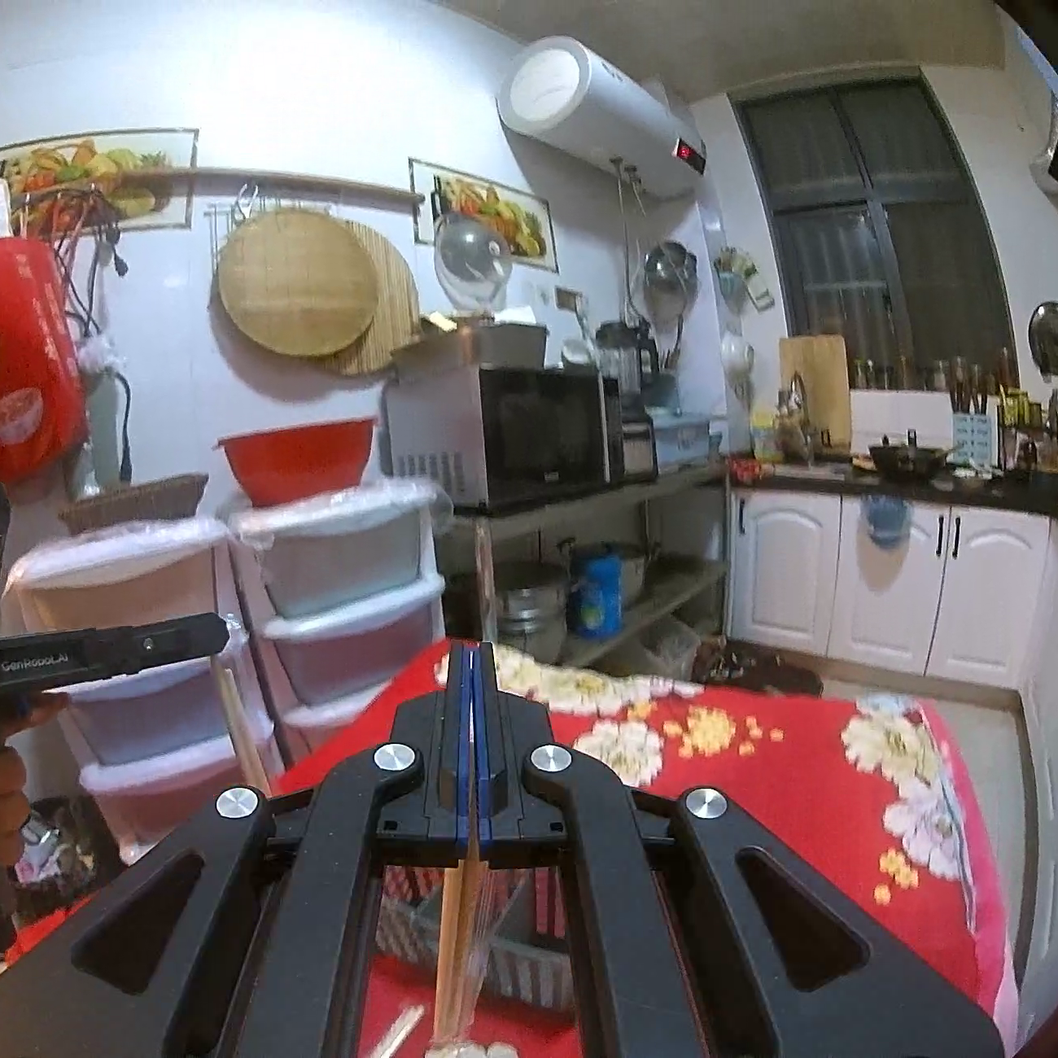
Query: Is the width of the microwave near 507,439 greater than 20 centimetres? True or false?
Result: True
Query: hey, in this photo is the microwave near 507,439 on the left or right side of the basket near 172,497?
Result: right
